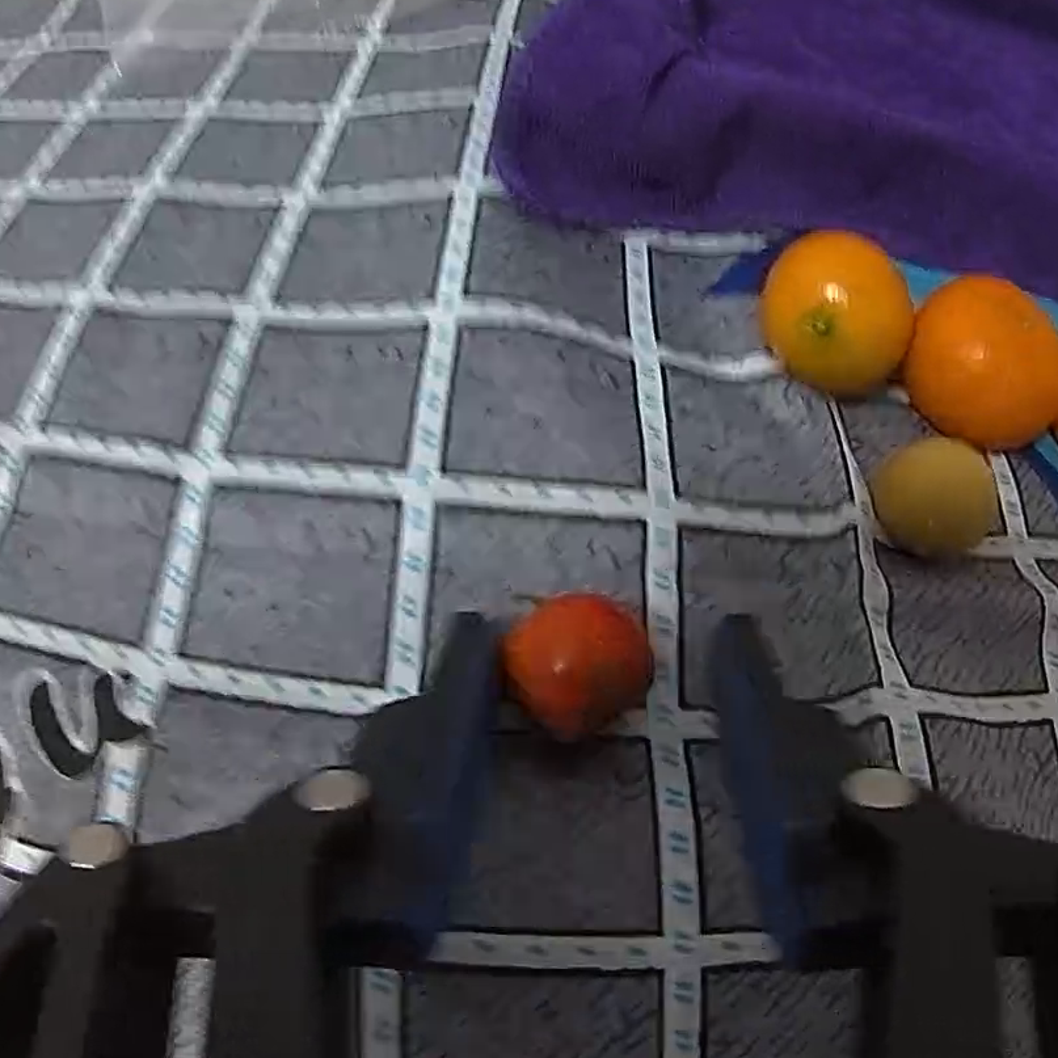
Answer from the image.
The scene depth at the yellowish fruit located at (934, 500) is 139 millimeters.
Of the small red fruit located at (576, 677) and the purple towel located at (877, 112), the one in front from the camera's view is the small red fruit.
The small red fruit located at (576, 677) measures 21 millimeters across.
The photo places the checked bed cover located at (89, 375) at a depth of 141 millimeters.
